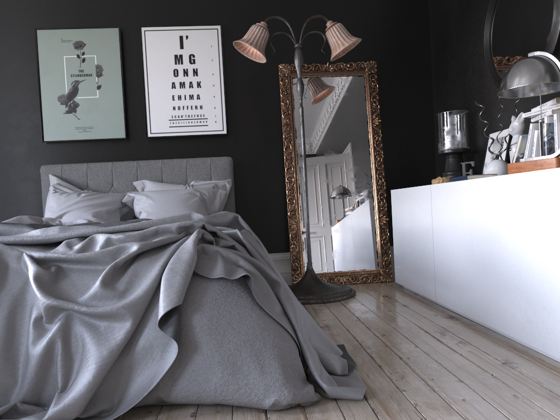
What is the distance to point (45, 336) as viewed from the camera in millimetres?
1910

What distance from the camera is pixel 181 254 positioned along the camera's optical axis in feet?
6.83

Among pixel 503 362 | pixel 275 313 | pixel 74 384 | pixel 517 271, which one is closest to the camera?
pixel 74 384

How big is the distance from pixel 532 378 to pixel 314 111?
3.33m

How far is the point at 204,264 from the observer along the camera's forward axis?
2135 millimetres

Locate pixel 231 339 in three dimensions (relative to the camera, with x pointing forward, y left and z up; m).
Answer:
(1.92, 0.19, -0.47)

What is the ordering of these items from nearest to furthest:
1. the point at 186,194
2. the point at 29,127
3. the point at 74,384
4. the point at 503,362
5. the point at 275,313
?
1. the point at 74,384
2. the point at 275,313
3. the point at 503,362
4. the point at 186,194
5. the point at 29,127

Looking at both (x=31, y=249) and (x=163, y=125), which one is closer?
(x=31, y=249)

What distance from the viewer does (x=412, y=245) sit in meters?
3.92

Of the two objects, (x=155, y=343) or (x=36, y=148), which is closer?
(x=155, y=343)

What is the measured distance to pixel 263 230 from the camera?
4840 mm

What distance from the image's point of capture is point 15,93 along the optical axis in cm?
462

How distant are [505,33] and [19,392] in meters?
3.72

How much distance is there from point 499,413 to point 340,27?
3.34 meters

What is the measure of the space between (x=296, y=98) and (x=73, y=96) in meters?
2.14

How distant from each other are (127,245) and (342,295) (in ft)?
7.37

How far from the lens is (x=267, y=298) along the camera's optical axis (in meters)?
2.12

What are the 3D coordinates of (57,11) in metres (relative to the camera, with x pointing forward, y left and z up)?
(4.64, 2.13, 1.99)

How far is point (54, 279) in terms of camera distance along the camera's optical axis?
6.68 ft

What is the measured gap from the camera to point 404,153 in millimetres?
4940

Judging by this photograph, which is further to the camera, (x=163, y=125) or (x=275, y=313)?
(x=163, y=125)

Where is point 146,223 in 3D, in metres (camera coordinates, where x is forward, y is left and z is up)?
(2.41, 0.66, -0.02)

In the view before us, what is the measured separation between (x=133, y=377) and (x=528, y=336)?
185cm
